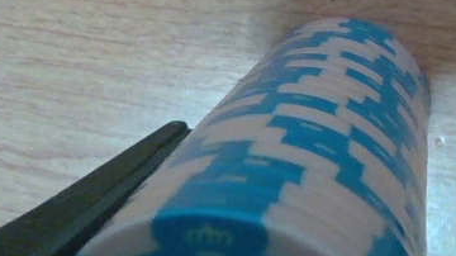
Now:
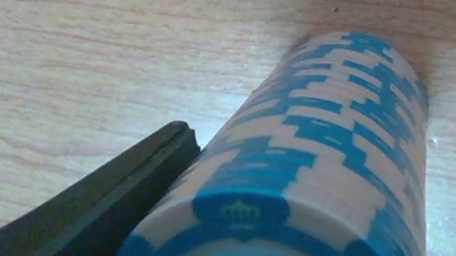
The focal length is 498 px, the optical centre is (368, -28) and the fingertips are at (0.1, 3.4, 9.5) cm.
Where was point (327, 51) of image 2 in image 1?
[323, 39]
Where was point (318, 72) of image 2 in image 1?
[312, 64]
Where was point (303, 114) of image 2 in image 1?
[292, 115]
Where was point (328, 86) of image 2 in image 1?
[323, 81]
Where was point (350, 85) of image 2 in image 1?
[347, 80]
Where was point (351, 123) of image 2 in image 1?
[347, 126]
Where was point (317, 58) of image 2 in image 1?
[311, 47]
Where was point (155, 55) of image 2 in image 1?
[139, 50]
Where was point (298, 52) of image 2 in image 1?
[290, 39]
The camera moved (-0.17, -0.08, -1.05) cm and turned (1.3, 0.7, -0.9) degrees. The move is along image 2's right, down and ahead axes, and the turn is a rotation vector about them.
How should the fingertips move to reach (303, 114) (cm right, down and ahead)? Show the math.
Match in image 1: (292, 115)
Lens distortion: small
Without the rotation = (292, 115) rotated by (-1.3, -0.7, 0.9) degrees = (283, 126)
Shift in x = 283 - 303 = -20 px
Pixels from centre = 283 - 368 = -85 px
Depth = (focal length * move right - pixels from centre * move ahead) / shift = (498 * (-0.17) - (-85) * (-1.05)) / (-20) = (-84.66 - 89.25) / (-20) = -173.91 / (-20) = 8.7 cm
Right of the camera = (x - centre x) * depth / focal length = (303 - 368) * 8.7 / 498 = -1.1 cm
Down from the camera = (y - centre y) * depth / focal length = (114 - (-28)) * 8.7 / 498 = 2.5 cm
Offset = (right, down, depth) - fingertips = (-1.1, 2.5, 8.7) - (0.1, 3.4, 9.5) = (-1.2, -0.9, -0.8) cm
Between the fingers? maybe
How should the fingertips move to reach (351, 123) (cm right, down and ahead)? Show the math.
Match in image 1: (347, 126)
Lens distortion: small
Without the rotation = (347, 126) rotated by (-1.3, -0.7, 0.9) degrees = (338, 138)
Shift in y = 138 - 123 = 15 px
Pixels from centre = 138 - (-28) = 166 px
Depth = (focal length * move down - pixels from centre * move ahead) / shift = (498 * (-0.08) - 166 * (-1.05)) / 15 = (-39.84 - (-174.3)) / 15 = 134.46 / 15 = 9.0 cm
Right of the camera = (x - centre x) * depth / focal length = (351 - 368) * 9.0 / 498 = -0.3 cm
Down from the camera = (y - centre y) * depth / focal length = (123 - (-28)) * 9.0 / 498 = 2.7 cm
Offset = (right, down, depth) - fingertips = (-0.3, 2.7, 9.0) - (0.1, 3.4, 9.5) = (-0.4, -0.7, -0.5) cm
Between the fingers? yes
